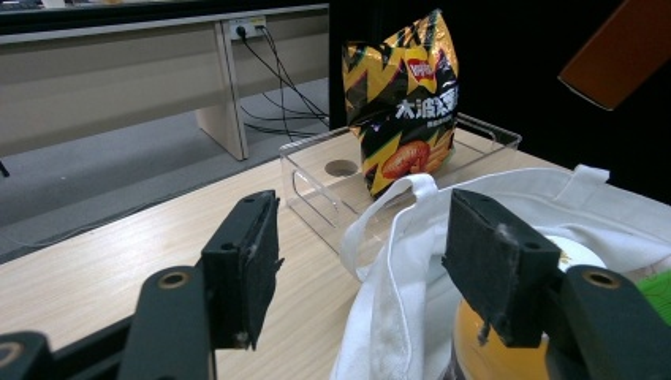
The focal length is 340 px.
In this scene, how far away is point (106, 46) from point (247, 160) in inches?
30.35

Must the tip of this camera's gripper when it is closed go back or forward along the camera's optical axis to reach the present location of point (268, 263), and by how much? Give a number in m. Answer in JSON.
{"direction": "back", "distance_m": 0.025}

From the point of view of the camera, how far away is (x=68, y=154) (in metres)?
1.86

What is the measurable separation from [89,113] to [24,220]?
56.3cm

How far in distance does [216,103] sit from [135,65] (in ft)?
1.19

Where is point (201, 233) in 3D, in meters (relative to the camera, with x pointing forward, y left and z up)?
(0.394, 0.153, -0.049)

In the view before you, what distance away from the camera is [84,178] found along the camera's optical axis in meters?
1.67

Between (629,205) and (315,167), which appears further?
(315,167)

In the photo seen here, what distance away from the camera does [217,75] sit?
1.53 metres

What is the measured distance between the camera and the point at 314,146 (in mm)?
438

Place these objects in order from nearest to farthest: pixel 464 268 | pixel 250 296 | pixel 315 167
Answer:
pixel 250 296 → pixel 464 268 → pixel 315 167

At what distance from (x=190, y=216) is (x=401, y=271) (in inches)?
11.48

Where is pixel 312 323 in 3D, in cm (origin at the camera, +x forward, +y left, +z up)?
(29.9, 2.0, -11.6)

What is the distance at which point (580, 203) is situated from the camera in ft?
0.97

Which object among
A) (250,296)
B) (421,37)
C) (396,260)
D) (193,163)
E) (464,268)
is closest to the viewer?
(250,296)

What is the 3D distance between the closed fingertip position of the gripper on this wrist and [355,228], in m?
0.14

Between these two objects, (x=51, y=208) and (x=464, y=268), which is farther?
(x=51, y=208)

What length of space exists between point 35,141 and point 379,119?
1.37 meters

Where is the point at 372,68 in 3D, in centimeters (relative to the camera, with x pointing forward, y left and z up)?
(35.3, -3.8, 12.5)

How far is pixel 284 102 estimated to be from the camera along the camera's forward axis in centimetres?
233.5

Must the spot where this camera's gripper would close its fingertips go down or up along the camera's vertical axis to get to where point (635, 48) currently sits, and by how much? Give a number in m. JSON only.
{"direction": "up", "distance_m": 0.109}

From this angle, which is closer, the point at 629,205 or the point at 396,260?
the point at 396,260

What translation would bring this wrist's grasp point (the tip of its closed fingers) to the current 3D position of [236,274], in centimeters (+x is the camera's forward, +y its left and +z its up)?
(-4.3, 3.0, -1.0)

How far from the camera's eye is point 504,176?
0.28 meters

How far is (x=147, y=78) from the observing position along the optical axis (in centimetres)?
134.9

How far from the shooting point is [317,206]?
0.42 meters
